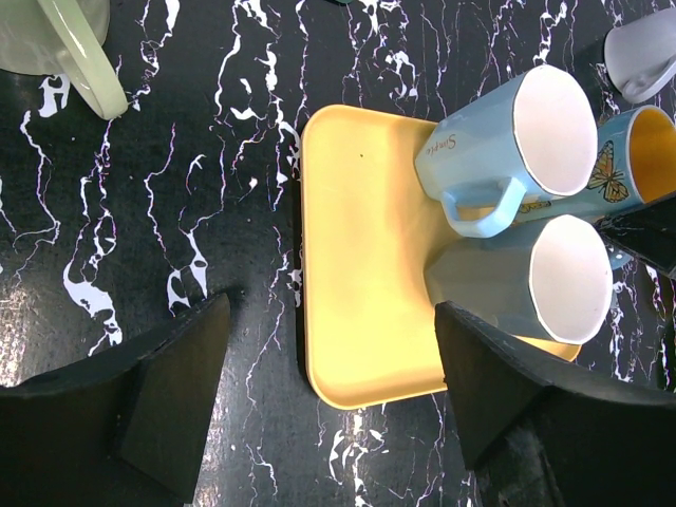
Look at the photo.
The orange plastic tray near (374, 229) lies roughly 18cm from the fingertips.
With respect to the fingers, the pale green mug near (45, 23) is located on the left.
To line up with the handle near (88, 68), the gripper must shift left.
